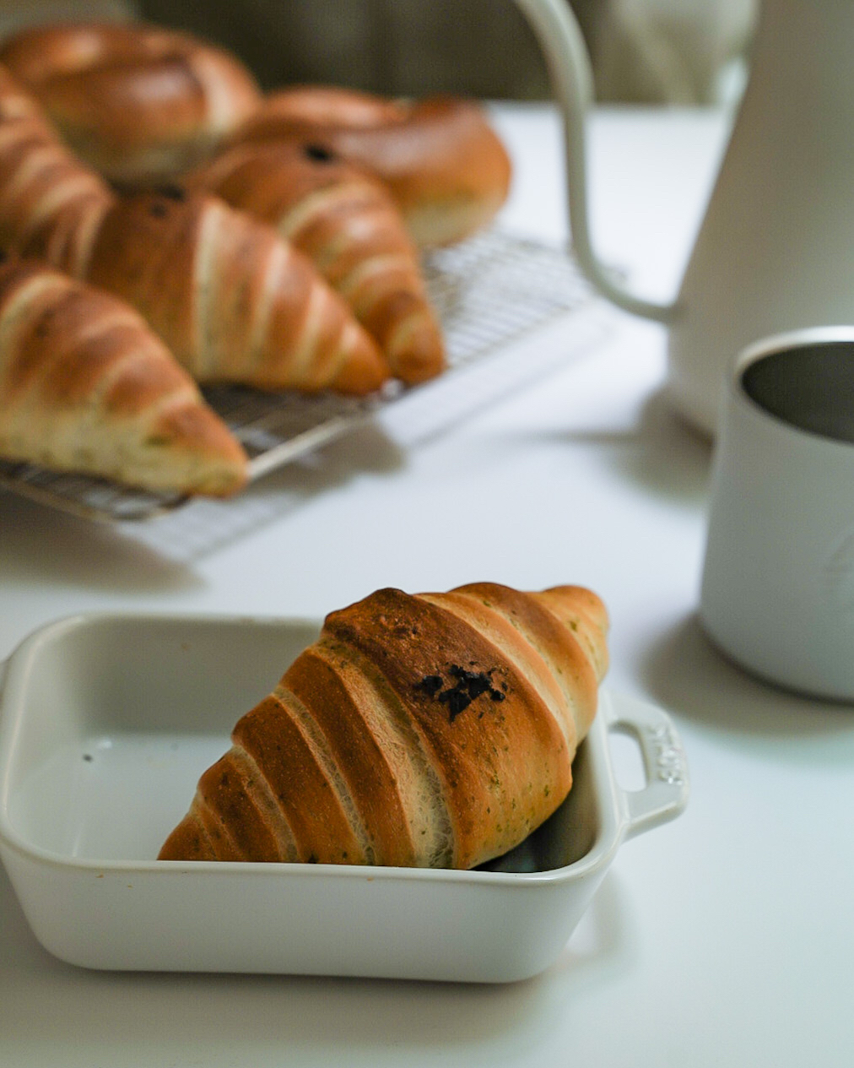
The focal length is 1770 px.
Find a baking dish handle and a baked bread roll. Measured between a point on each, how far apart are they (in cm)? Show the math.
Baking dish handle: at (656, 765), depth ≈ 47.9 cm
Baked bread roll: at (409, 733), depth ≈ 43.8 cm
Offset across the image ≈ 6.8 cm
Depth offset = 47.9 - 43.8 = 4.1 cm
Distance = sqrt(offset across the image^2 + depth offset^2) = sqrt(6.8^2 + 4.1^2) = 7.9 cm
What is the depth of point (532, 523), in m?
0.664
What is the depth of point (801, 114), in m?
0.621
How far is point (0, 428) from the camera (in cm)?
61.5
